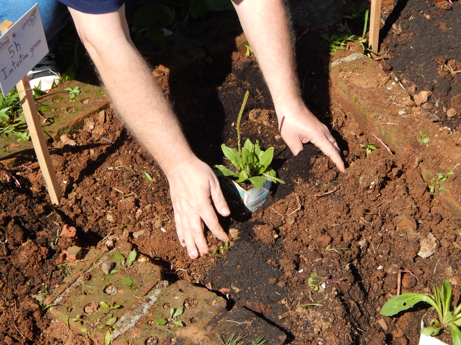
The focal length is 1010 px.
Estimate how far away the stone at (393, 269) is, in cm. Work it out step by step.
Edge pixels: (385, 270), (401, 270)
Physical size: about 3.1 cm
Size in pixels = 401 - 385 = 16 px
Depth = focal length * physical size / size in pixels = 1010 * 3.1 / 16 = 195.7 cm
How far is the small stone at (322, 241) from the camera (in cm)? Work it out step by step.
Edge pixels: (315, 239), (332, 239)
Physical size: about 3.3 cm
Size in pixels = 332 - 315 = 17 px
Depth = focal length * physical size / size in pixels = 1010 * 3.3 / 17 = 196.1 cm
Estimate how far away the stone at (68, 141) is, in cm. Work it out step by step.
Edge pixels: (61, 135), (74, 145)
Physical size: about 3.7 cm
Size in pixels = sqrt((74 - 61)^2 + (145 - 135)^2) = 16 px
Depth = focal length * physical size / size in pixels = 1010 * 3.7 / 16 = 233.6 cm
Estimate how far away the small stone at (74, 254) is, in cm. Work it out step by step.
Edge pixels: (73, 245), (73, 261)
Physical size: about 2.9 cm
Size in pixels = 261 - 245 = 16 px
Depth = focal length * physical size / size in pixels = 1010 * 2.9 / 16 = 183.1 cm
